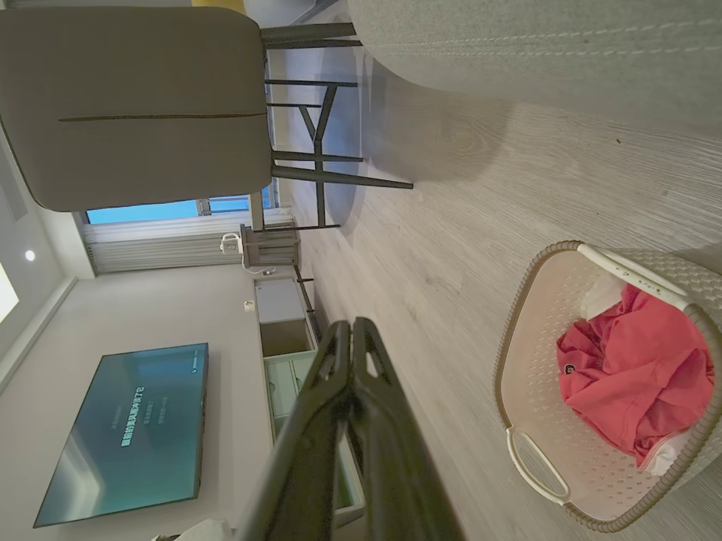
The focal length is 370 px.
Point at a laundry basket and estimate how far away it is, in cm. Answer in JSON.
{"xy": [581, 474], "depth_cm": 44.3}
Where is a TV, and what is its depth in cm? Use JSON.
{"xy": [130, 460], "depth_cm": 183.5}
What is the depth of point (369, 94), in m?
1.327
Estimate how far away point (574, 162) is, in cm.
53.7
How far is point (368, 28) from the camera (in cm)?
37.5
